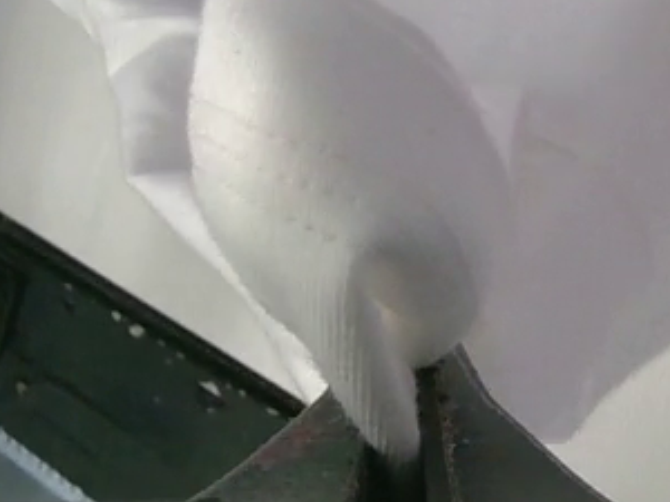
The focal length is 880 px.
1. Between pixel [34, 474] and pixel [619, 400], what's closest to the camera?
Pixel [619, 400]
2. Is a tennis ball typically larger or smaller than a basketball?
A tennis ball is typically smaller than a basketball.
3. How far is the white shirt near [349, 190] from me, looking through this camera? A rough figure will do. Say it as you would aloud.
Ninety-two millimetres
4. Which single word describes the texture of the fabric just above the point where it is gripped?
Ribbed
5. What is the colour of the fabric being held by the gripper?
White, with greyish shadows
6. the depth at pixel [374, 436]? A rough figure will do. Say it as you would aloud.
Ninety-four millimetres
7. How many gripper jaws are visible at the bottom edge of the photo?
Two gripper jaws are visible at the bottom edge.
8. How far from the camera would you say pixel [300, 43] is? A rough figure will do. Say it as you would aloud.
Eighty-nine millimetres
